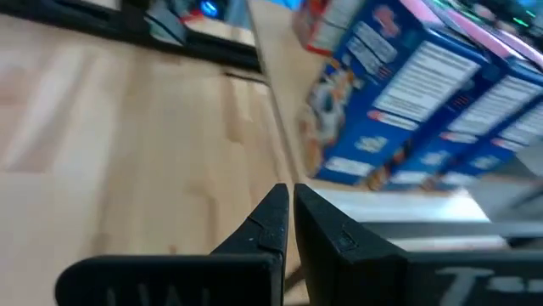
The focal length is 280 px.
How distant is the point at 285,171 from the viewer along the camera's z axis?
0.412 meters

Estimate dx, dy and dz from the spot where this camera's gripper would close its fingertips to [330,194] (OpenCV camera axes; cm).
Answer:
(3.5, 1.4, 9.5)

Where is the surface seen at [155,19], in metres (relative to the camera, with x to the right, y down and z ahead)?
(-0.194, -0.225, 0.468)

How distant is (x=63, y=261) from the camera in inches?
9.39

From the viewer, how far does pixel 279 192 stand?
9.6 centimetres

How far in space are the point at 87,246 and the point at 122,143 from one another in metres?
0.131

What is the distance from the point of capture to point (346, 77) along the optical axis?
0.592ft

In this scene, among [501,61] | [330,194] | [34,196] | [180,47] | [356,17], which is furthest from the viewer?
[180,47]

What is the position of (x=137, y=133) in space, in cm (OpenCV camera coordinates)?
(-17.1, -2.2, 35.8)

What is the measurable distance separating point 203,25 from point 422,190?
1.830ft

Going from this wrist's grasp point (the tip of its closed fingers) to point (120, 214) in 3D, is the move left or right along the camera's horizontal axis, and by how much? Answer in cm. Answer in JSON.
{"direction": "left", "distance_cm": 16.4}

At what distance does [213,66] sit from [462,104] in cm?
44.5

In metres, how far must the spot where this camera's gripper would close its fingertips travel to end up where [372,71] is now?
0.096

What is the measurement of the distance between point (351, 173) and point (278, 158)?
22.3 cm

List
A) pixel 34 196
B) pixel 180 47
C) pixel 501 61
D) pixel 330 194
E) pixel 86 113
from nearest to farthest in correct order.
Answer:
pixel 501 61 → pixel 330 194 → pixel 34 196 → pixel 86 113 → pixel 180 47

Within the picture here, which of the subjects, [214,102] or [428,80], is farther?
[214,102]

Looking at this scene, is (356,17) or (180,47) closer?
(356,17)

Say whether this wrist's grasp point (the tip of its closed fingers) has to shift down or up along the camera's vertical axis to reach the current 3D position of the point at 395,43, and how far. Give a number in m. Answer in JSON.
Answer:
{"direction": "up", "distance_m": 0.075}

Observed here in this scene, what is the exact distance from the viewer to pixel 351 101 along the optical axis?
0.174 m

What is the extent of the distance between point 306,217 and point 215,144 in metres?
0.327

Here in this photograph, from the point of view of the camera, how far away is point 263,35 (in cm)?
34.7

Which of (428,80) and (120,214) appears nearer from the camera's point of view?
(428,80)

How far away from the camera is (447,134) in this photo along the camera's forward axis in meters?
0.177

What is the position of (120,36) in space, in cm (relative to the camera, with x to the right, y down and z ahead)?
(-25.1, -19.4, 46.3)

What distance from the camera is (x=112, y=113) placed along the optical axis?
36.5 cm

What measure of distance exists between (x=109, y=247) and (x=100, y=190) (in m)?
0.065

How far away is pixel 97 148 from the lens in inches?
12.70
